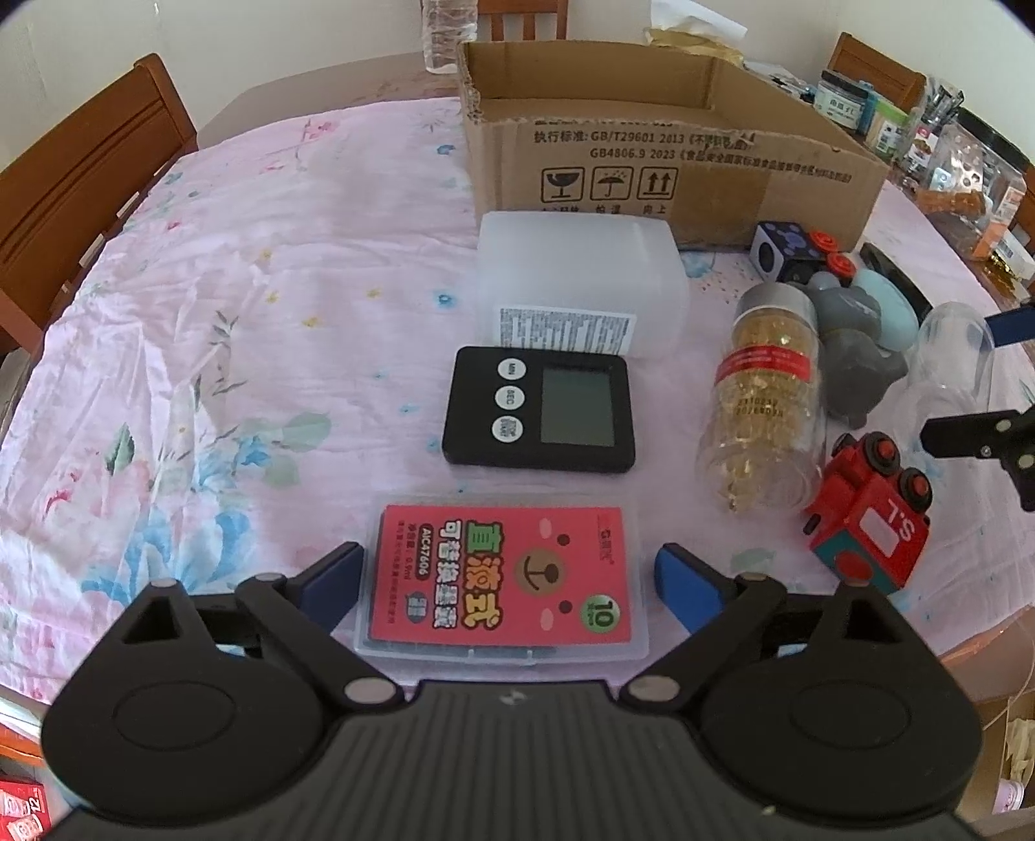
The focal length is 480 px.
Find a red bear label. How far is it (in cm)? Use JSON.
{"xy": [505, 579], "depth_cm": 13.7}
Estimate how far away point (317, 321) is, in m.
0.211
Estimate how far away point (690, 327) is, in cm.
21.3
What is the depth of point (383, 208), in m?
0.264
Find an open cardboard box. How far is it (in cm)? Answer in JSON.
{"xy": [666, 154], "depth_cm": 19.1}
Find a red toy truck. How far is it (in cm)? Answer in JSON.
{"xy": [867, 517], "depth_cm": 13.1}
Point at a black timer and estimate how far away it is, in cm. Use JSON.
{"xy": [540, 407], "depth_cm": 17.6}
